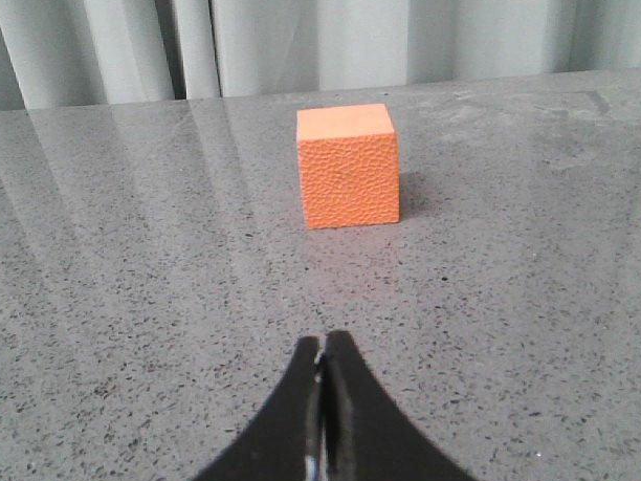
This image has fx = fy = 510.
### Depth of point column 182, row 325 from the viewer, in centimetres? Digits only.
25.2

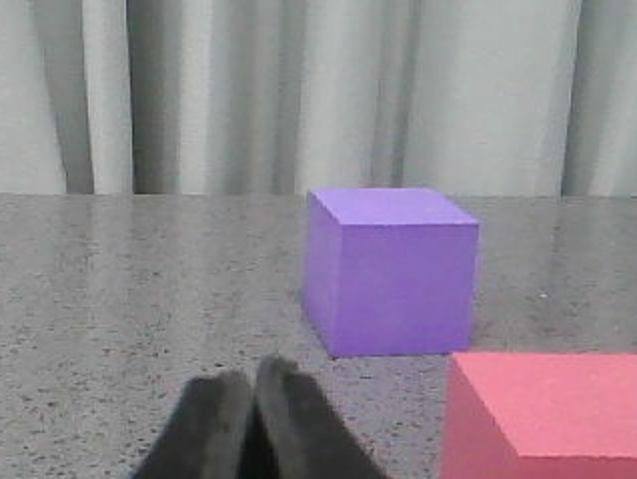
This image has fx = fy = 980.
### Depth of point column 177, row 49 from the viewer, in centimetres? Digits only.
65.7

